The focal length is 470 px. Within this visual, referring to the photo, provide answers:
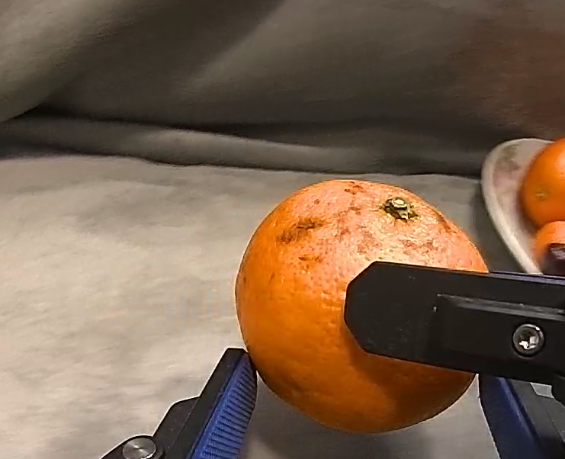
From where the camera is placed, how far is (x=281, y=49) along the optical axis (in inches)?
8.69

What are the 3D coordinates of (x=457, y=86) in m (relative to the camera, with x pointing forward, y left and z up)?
(0.243, -0.096, 0.082)

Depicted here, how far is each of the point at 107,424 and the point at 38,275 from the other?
2.93 inches

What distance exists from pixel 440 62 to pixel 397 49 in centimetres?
2.6

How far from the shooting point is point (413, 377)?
0.097 meters

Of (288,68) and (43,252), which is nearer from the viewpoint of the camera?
(43,252)

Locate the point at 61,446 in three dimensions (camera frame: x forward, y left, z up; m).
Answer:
(0.140, 0.082, -0.074)

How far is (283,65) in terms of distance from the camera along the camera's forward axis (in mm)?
227

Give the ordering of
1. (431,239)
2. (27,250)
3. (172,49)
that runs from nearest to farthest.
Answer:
1. (431,239)
2. (27,250)
3. (172,49)

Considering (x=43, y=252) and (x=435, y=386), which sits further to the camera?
(x=43, y=252)

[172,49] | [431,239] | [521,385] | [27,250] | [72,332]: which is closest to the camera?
[521,385]

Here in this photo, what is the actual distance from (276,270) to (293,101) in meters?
0.156

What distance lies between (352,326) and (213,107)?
0.181 meters

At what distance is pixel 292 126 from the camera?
264mm

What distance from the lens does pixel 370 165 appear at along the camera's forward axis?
27.9cm

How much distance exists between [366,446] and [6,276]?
16.7cm

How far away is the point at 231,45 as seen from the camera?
0.219 meters

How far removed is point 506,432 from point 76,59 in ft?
0.728

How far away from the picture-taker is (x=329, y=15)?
8.25 inches

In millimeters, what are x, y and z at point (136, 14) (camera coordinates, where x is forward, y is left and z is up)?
(187, 69, 94)

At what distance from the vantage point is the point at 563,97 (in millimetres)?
259

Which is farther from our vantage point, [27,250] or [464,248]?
[27,250]

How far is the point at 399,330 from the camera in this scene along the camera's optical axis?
85mm
